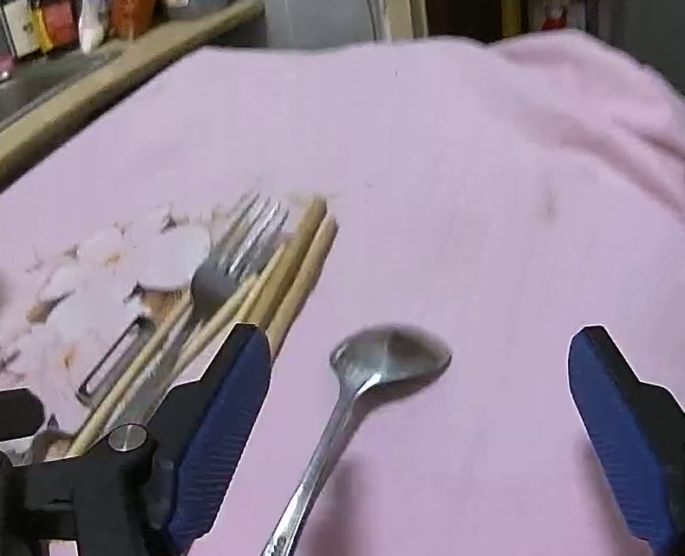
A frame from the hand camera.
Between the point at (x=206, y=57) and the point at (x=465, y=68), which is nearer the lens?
point at (x=465, y=68)

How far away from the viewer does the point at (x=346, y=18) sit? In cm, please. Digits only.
75.0

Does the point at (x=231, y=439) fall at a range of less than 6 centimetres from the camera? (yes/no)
no

